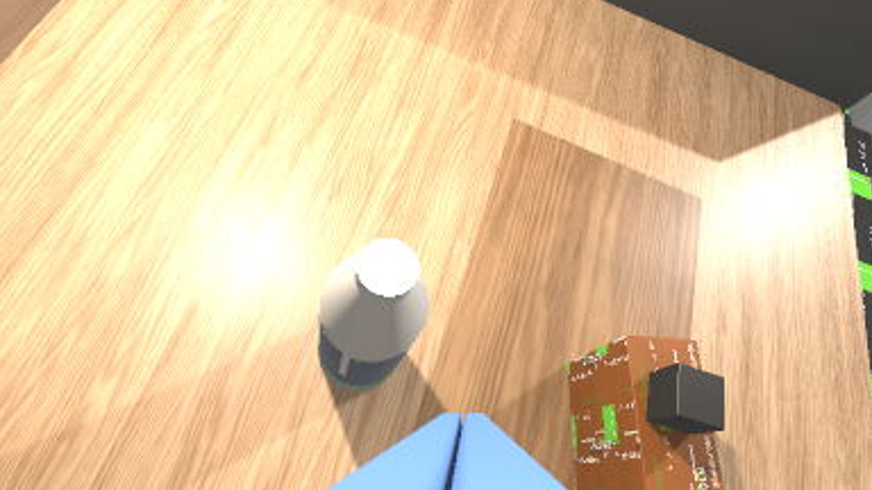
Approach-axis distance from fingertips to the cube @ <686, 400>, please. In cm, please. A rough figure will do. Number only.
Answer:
14
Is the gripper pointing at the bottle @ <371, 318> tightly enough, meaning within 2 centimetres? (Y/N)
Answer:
N
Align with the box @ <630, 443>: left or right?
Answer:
right
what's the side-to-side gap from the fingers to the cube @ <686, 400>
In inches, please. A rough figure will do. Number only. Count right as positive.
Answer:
5
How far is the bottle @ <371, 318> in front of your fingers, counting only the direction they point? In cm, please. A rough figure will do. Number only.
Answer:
9
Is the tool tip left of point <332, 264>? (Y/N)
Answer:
N
